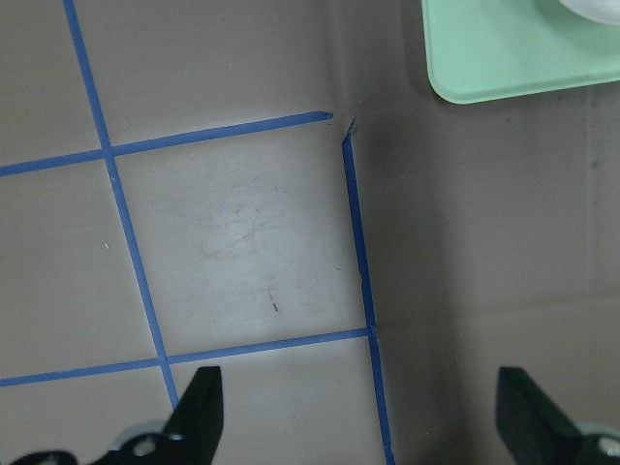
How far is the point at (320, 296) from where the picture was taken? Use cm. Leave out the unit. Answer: 51.2
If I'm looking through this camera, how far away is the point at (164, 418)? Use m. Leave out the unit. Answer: 0.558
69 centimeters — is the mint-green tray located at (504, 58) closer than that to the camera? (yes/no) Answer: yes
